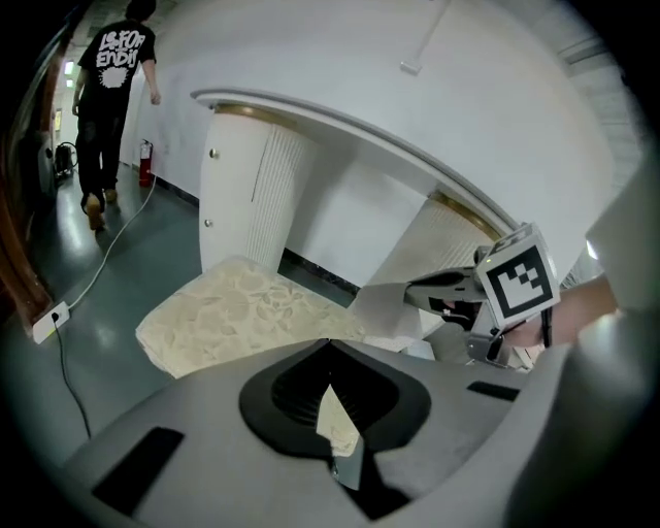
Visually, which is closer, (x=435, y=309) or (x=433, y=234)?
(x=435, y=309)

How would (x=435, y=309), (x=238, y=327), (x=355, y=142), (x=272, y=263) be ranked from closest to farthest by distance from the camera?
1. (x=435, y=309)
2. (x=238, y=327)
3. (x=355, y=142)
4. (x=272, y=263)

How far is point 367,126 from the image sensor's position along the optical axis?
0.218 meters

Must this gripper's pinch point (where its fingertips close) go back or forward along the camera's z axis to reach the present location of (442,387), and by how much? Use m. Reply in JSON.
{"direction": "back", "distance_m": 0.069}

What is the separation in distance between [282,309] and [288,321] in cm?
2.3

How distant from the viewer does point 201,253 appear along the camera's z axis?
21.76 inches

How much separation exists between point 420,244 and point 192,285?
0.513m

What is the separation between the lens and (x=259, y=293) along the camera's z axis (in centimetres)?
25.4

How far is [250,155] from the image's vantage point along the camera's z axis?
0.336 m

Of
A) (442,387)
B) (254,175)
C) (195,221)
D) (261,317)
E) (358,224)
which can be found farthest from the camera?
(195,221)

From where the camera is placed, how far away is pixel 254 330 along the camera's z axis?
199 millimetres

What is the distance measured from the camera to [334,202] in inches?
31.60

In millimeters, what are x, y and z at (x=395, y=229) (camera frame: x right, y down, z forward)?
(363, -185, 794)

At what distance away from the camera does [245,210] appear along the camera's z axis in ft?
1.413

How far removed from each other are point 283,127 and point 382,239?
0.702 metres

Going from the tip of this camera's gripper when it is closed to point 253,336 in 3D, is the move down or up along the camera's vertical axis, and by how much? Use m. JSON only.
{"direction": "down", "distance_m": 0.048}

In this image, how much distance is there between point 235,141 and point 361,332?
542mm

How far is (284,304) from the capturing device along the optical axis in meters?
0.258

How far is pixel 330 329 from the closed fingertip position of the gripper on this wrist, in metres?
0.158

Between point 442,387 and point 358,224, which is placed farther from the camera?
point 358,224

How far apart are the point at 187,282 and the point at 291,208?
618 millimetres

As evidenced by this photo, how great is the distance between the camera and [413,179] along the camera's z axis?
411mm

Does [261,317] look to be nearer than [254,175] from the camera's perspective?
Yes

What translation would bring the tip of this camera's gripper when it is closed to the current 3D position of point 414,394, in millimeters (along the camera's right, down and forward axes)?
(23, -7, -68)

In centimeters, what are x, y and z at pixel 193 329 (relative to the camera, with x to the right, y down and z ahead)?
(-17.7, 8.7, 15.8)

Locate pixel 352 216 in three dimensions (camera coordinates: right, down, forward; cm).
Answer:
(12.8, -25.8, 81.5)

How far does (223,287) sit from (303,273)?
783 millimetres
